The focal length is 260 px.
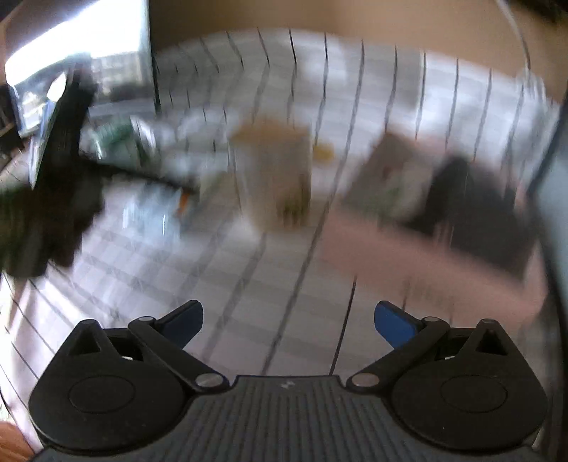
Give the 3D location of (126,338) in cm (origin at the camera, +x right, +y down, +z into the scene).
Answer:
(-5.5, 3.3, 7.3)

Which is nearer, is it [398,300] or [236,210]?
[398,300]

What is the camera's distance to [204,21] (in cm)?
30.6

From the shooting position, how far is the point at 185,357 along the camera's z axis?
0.213 ft

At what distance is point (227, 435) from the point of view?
3.9cm

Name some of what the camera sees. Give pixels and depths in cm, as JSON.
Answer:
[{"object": "checked cloth", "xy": [249, 284], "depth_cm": 22.9}]

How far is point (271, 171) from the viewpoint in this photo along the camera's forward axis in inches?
7.99

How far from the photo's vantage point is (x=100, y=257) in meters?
0.25

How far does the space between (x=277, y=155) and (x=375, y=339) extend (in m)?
0.16

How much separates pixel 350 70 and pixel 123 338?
0.35 metres

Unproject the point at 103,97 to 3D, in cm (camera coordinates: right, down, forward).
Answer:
(-31.5, -24.7, 32.1)

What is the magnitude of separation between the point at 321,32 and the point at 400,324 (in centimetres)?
37.2

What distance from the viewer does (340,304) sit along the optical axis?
0.21 metres

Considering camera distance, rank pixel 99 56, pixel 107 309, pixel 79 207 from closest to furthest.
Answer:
pixel 79 207 → pixel 107 309 → pixel 99 56

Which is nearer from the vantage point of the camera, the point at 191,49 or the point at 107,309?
the point at 107,309

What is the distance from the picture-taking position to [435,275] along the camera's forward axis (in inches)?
6.64

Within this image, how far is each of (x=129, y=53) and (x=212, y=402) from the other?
41.4cm

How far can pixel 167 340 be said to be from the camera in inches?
2.83
